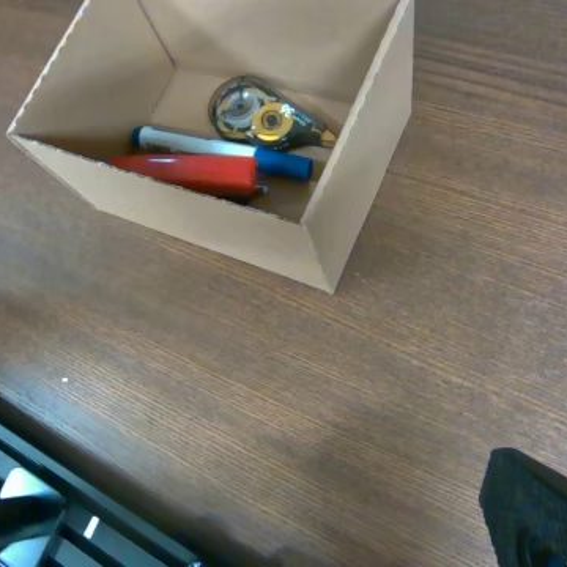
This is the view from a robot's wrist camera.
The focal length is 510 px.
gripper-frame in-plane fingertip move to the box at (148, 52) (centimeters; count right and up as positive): [-6.9, 6.9]
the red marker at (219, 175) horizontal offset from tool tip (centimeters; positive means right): -1.5
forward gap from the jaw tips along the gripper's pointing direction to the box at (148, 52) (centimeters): 33.1
